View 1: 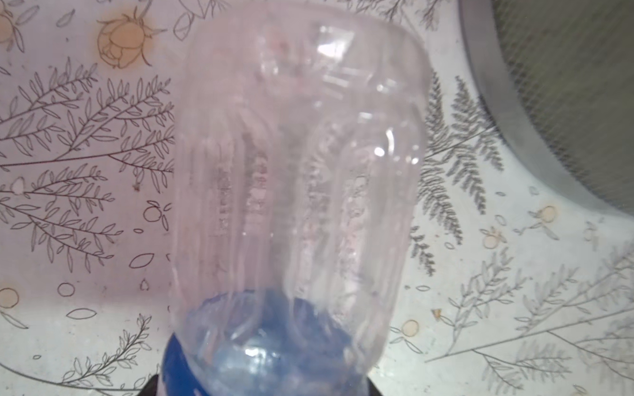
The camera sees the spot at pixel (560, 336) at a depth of 7 inches.
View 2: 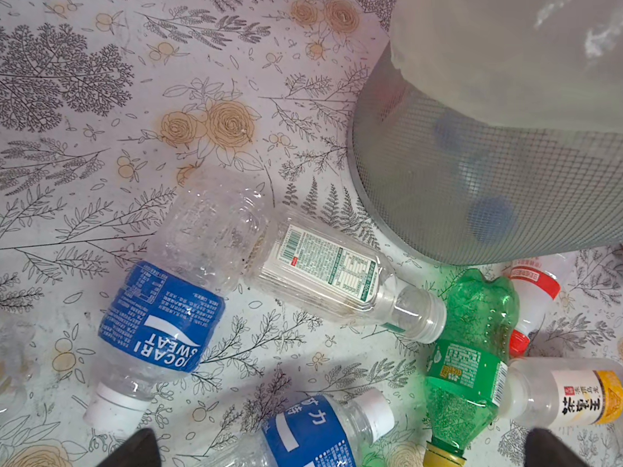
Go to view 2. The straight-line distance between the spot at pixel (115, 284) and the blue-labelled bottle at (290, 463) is 7 inches.
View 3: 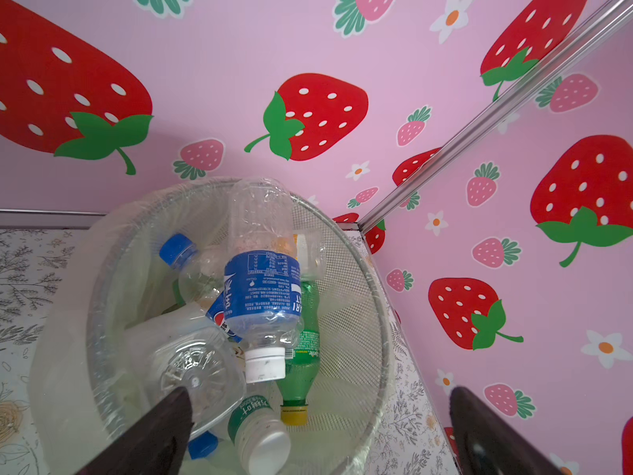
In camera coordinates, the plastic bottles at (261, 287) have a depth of 8 inches.
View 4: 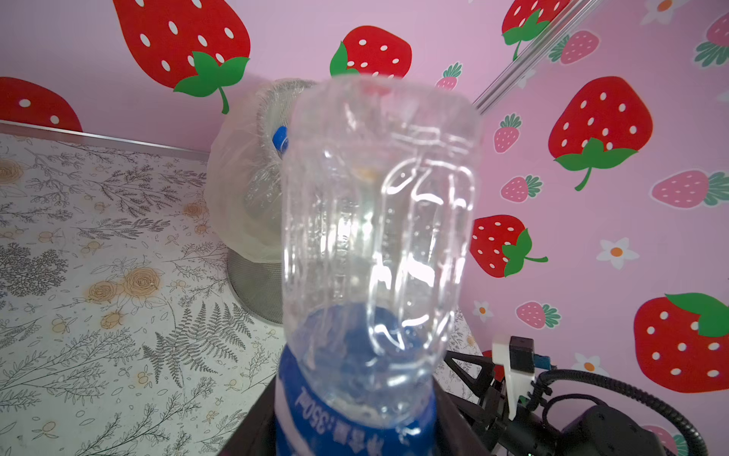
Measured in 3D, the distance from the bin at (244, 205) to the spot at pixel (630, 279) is 30 inches.
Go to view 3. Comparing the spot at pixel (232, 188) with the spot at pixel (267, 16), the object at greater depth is the spot at pixel (267, 16).
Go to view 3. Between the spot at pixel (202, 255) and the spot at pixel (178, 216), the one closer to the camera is the spot at pixel (178, 216).
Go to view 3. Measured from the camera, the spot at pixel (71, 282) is 7 inches away.
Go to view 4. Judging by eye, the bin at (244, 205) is 9 inches from the camera.
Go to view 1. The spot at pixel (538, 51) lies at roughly 5 inches from the camera.
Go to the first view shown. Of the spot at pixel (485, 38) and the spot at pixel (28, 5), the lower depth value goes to the spot at pixel (28, 5).
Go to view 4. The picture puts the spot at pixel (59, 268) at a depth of 13 inches.
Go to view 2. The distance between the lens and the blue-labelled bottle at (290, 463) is 9 inches.
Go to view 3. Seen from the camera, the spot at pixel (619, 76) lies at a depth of 18 inches.
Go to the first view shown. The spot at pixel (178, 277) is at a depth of 5 inches.
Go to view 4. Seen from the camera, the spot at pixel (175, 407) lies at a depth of 13 inches.
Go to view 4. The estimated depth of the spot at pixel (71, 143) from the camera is 16 inches.
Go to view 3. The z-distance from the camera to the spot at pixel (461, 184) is 26 inches.
